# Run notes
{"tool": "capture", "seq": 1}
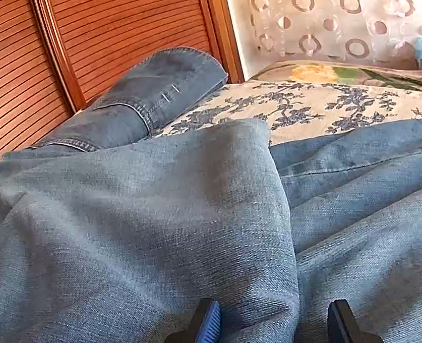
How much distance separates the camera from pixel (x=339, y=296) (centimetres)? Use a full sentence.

The depth of pixel (x=339, y=296) is 12.6 centimeters.

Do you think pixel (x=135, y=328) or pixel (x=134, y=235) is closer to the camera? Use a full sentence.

In the comparison between pixel (x=135, y=328) and pixel (x=134, y=235), the closer to the camera is pixel (x=135, y=328).

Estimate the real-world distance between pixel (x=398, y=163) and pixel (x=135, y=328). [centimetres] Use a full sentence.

Pixel (x=398, y=163) and pixel (x=135, y=328) are 19.0 centimeters apart.

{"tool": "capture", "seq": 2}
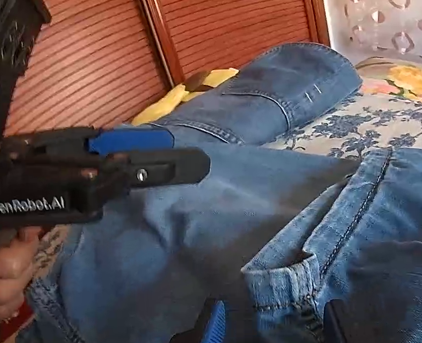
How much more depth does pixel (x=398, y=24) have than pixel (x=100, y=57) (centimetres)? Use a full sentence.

Pixel (x=398, y=24) is more remote from the camera than pixel (x=100, y=57) by 91.5 centimeters.

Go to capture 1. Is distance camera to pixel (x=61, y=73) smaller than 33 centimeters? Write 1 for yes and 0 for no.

0

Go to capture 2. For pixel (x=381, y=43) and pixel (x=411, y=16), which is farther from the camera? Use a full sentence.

From the camera's viewpoint, the farther of pixel (x=381, y=43) and pixel (x=411, y=16) is pixel (x=381, y=43).

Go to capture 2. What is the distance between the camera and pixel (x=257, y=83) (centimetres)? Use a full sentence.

The range from the camera to pixel (x=257, y=83) is 36.4 centimeters.

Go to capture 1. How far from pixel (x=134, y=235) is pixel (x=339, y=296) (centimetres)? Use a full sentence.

Pixel (x=339, y=296) and pixel (x=134, y=235) are 12.3 centimeters apart.

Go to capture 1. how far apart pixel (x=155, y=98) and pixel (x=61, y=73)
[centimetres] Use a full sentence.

Taking depth into account, pixel (x=155, y=98) and pixel (x=61, y=73) are 57.5 centimeters apart.

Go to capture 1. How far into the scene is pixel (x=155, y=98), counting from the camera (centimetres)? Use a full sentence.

Pixel (x=155, y=98) sits 42.1 centimeters from the camera.

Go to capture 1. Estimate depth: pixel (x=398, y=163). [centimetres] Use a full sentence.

From the lens, pixel (x=398, y=163) is about 19.0 centimeters away.

